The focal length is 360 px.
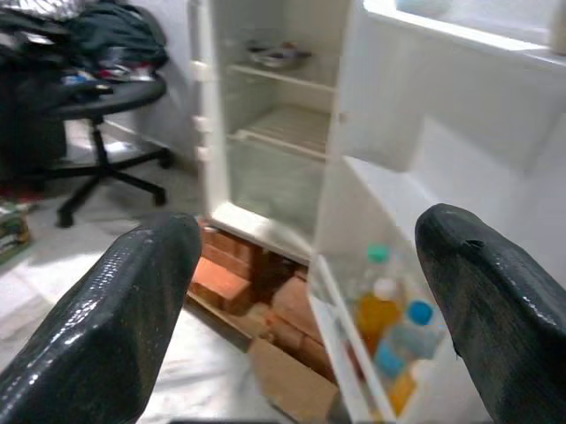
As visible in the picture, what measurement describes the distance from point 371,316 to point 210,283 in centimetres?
59.5

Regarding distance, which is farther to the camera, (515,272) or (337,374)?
(337,374)

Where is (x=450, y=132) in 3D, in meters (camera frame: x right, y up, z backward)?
(0.191, 0.095, -0.414)

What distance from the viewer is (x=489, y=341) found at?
7.0 centimetres

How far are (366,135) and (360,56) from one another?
114 mm

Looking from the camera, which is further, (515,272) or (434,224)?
(434,224)

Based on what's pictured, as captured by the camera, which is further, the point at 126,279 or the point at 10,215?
the point at 10,215

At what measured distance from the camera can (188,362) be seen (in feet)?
2.924

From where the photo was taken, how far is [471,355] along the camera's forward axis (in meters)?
0.077

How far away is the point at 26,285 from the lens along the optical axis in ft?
3.382

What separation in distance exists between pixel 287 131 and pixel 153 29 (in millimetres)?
683

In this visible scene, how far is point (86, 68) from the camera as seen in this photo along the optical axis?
3.578 feet

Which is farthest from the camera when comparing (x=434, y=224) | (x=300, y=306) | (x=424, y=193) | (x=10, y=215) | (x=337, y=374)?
(x=10, y=215)

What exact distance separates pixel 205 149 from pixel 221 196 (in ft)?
0.509

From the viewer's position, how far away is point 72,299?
0.061 meters

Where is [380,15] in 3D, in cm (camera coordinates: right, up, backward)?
(11.1, 23.2, -41.6)

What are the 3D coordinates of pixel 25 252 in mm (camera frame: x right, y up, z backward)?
(-833, -123, -1138)

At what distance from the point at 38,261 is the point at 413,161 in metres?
1.147

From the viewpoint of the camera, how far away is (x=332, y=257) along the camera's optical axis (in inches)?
26.41

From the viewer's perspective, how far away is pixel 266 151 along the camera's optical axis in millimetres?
893

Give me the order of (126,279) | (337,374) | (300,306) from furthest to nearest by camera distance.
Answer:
(300,306) > (337,374) > (126,279)

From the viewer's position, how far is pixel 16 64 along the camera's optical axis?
969mm
